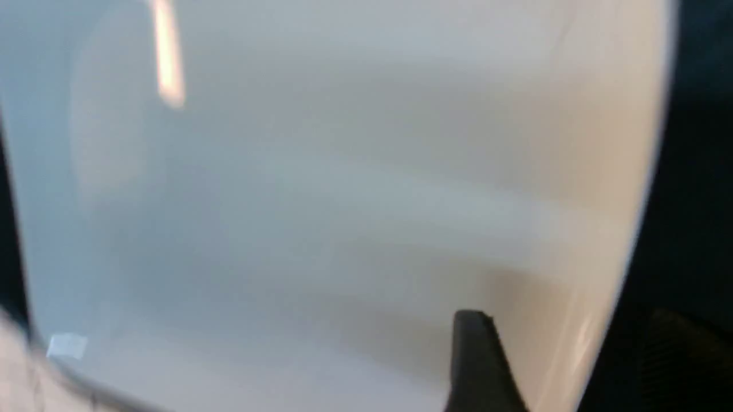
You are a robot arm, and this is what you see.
Prompt: Measure the surface at <582, 267> to the surface at <271, 266>, straight line.
(A) 8.6 inches
(B) 4.5 inches
Response: B

Prompt: In this picture, how far from the camera is the surface at <237, 354>?
(A) 33.5 inches
(B) 4.6 inches
(C) 8.9 inches
(D) 17.2 inches
Response: C

Prompt: The surface at <271, 266> is how far from the camera?
(A) 8.0 inches
(B) 11.5 inches
Response: A

Prompt: Find the distance between the surface at <237, 354> and the surface at <337, 53>.
(A) 5.3 inches
(B) 3.1 inches
Response: A

